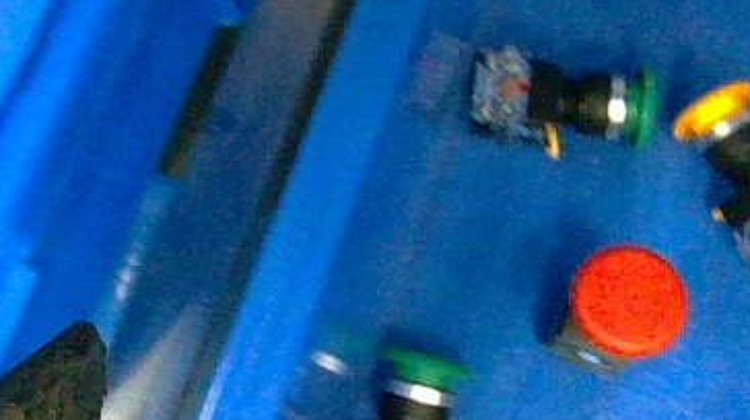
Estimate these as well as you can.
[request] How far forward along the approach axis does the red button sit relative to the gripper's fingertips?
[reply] about 5.1 inches
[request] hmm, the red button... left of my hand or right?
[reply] right
